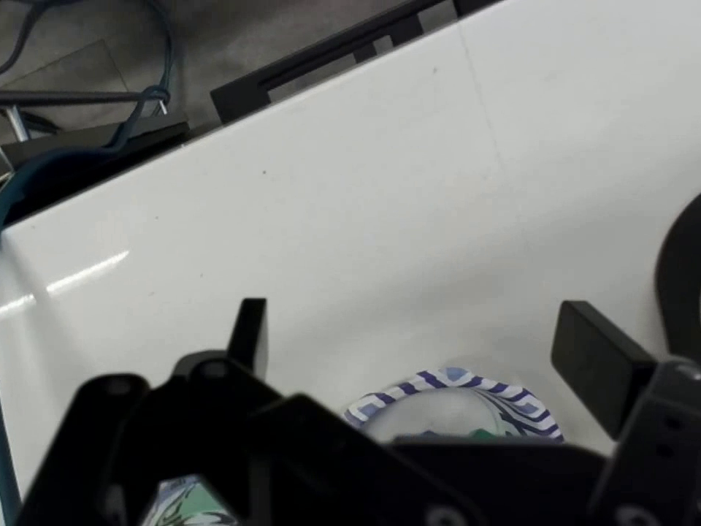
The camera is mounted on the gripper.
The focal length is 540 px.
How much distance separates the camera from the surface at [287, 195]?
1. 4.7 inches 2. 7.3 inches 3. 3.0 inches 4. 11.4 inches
4. 11.4 inches
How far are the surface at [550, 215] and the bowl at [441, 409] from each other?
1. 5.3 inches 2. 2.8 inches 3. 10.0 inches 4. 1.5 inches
1. 5.3 inches
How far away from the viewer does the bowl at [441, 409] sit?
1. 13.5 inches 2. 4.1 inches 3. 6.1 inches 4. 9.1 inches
1. 13.5 inches
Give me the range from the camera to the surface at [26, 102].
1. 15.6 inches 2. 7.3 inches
1. 15.6 inches
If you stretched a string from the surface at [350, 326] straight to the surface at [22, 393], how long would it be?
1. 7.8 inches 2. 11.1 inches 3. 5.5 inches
1. 7.8 inches
